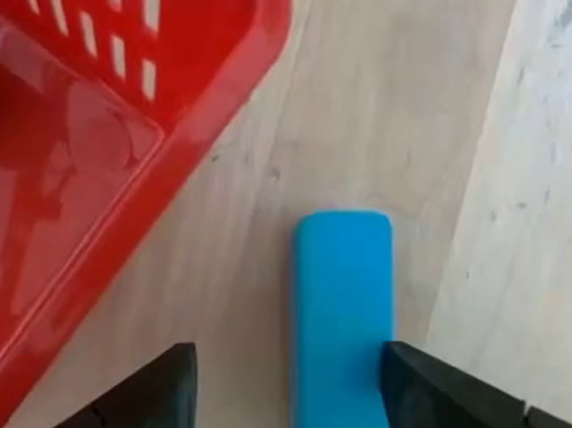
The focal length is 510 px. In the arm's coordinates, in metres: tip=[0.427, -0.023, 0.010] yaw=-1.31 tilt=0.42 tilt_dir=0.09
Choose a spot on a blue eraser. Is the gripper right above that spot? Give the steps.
Blue eraser: at (343, 270)
Spot straight below the gripper: (290, 360)
Gap right in the image ≈ 0.010 m
Gap up in the image ≈ 0.019 m
Image right, in the arm's axes = (cos(yaw), sin(yaw)) = (cos(-1.31), sin(-1.31)) = (0.258, -0.966)
Image up, in the arm's axes = (-sin(yaw), cos(yaw)) = (0.966, 0.258)
Move = gap right × image right + gap up × image up = 0.010 × (0.258, -0.966) + 0.019 × (0.966, 0.258) = (0.021, -0.005) m
New position = tip + move = (0.427, -0.023) + (0.021, -0.005) = (0.448, -0.028) m
Length of the move = √(0.021² + (-0.005)²) = 0.022 m
Lined up (within 0.02 m)? 0.022 ≥ 0.02, so no
